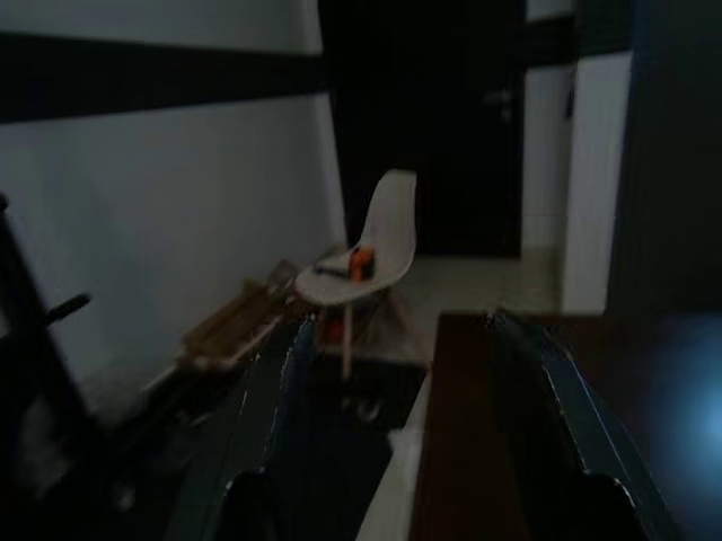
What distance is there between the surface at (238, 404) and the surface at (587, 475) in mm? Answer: 55
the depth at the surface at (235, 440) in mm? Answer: 70
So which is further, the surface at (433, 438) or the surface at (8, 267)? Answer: surface at (8, 267)
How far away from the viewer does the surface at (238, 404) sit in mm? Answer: 78
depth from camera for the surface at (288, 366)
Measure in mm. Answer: 87
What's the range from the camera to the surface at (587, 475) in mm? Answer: 66
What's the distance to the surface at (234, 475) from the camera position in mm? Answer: 65
